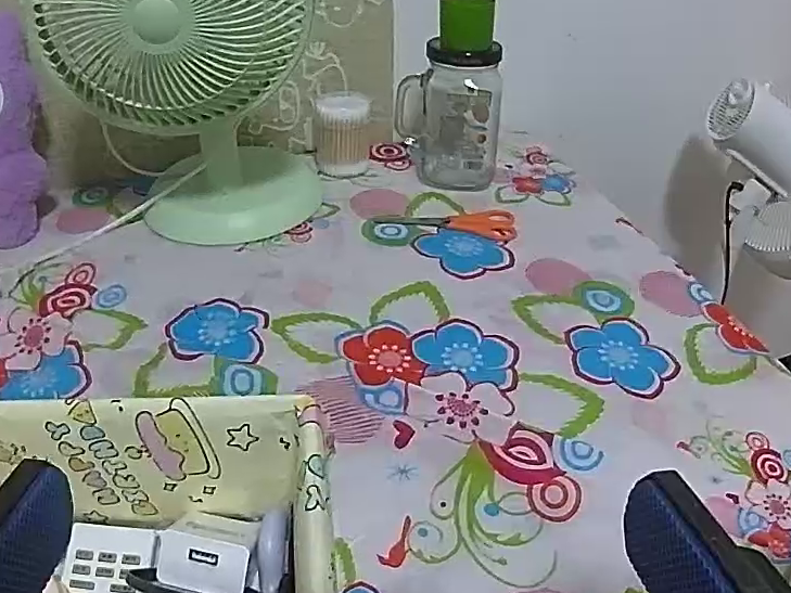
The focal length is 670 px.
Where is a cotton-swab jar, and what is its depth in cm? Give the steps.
Pixel: (343, 129)
Edge pixels: (342, 92), (342, 176)
Size in pixels = 176 − 92 = 84 px
Physical size ≈ 8.6 cm
Depth = focal length × physical size / size in pixels = 670 × 8.6 / 84 = 68.6 cm
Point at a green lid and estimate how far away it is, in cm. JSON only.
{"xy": [467, 22], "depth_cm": 56.4}
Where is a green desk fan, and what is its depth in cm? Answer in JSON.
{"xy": [180, 37], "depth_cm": 43.1}
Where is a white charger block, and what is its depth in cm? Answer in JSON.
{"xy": [207, 565], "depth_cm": 26.0}
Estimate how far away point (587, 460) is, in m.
0.363
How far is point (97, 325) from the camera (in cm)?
48.1
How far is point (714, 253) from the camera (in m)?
1.010
